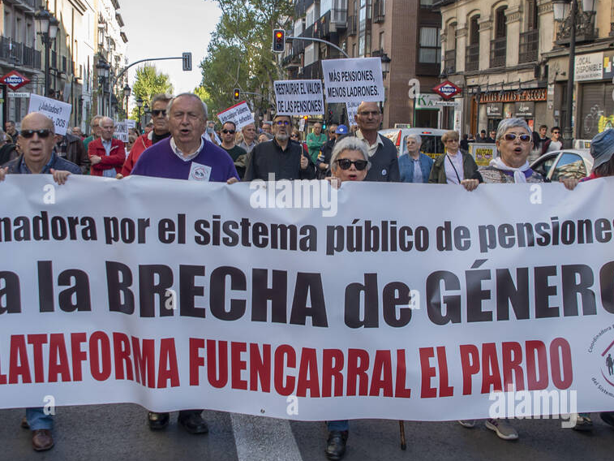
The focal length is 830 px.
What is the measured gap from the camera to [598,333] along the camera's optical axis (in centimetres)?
457

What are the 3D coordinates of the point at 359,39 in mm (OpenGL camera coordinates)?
(3612, 13113, -56862)

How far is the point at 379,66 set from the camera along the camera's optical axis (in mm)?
9615

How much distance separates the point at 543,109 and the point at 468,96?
23.3 ft

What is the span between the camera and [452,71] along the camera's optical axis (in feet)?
123

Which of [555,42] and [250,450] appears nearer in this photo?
[250,450]

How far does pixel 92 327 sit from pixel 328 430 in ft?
4.60

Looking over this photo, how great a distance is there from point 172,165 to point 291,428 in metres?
1.81

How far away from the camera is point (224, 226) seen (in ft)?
14.9

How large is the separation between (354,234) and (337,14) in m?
59.6

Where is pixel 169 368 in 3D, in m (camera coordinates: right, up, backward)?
(-0.74, -0.74, -4.45)

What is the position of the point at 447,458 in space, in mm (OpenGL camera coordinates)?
(753, -1227, -4450)

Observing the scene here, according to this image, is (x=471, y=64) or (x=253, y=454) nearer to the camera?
(x=253, y=454)

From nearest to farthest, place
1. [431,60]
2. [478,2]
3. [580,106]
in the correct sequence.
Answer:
[580,106], [478,2], [431,60]

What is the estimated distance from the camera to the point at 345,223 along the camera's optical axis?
452 centimetres

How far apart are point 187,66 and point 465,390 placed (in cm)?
5234

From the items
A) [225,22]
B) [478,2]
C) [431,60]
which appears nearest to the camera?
[478,2]

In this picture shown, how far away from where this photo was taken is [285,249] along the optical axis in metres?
4.50

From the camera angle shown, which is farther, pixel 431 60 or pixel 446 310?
pixel 431 60

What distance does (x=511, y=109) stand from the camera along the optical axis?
30.8 meters

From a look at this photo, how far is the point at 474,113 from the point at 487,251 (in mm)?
30919

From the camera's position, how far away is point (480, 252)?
455cm

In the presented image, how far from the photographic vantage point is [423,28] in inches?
1870
